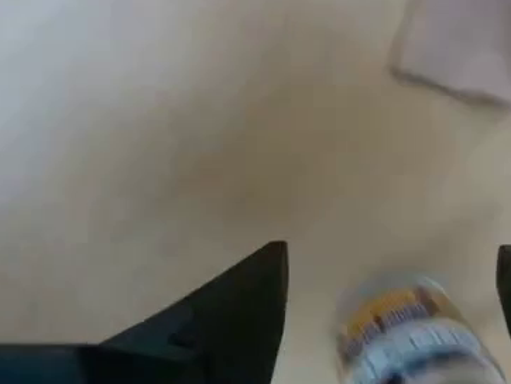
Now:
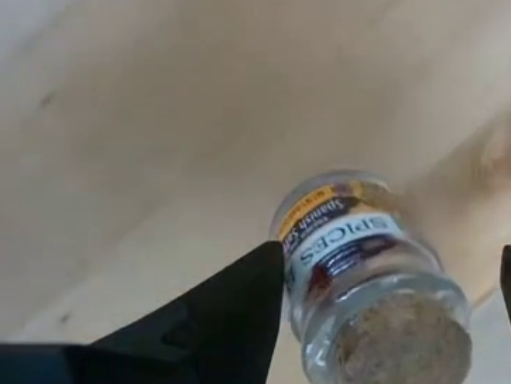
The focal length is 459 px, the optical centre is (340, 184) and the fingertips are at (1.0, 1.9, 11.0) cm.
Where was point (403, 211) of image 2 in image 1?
[468, 324]
